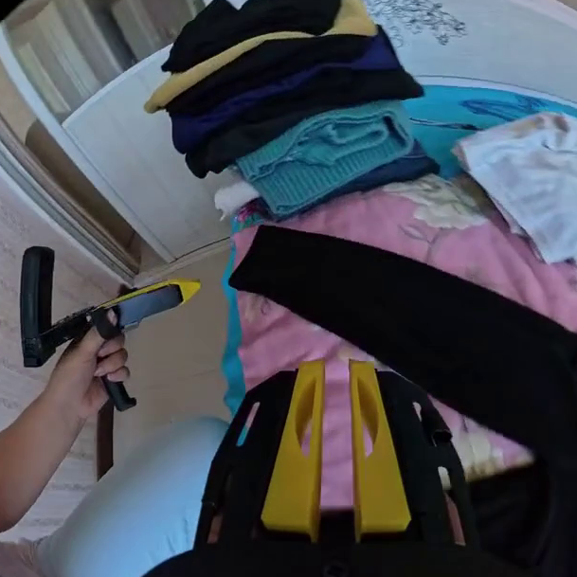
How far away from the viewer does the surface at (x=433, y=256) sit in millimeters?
307
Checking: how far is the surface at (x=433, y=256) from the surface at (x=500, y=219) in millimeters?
155
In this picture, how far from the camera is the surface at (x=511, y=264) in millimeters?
275
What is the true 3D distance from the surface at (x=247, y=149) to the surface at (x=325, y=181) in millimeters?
117
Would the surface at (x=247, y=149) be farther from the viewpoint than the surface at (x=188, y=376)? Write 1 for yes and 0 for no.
0
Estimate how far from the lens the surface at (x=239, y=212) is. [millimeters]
485
